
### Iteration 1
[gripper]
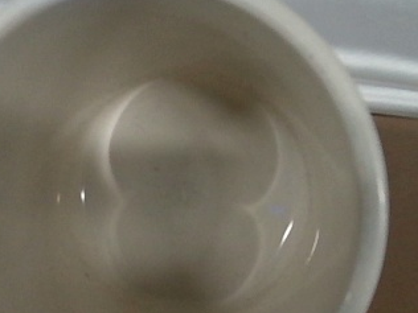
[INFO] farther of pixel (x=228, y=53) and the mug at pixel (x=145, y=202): The mug at pixel (x=145, y=202)
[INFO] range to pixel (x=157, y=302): 17.8cm
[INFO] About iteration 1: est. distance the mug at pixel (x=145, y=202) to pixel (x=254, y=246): 4.1cm

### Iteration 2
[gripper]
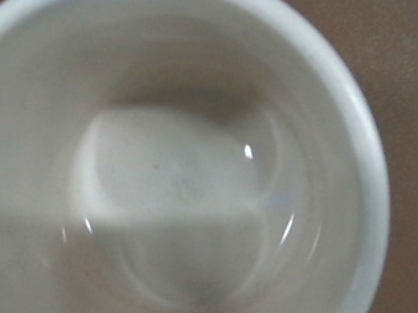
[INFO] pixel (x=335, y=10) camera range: 17.4cm
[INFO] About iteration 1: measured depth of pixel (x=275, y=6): 16.4cm
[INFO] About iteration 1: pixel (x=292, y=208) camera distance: 17.1cm
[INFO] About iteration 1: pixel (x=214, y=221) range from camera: 18.1cm
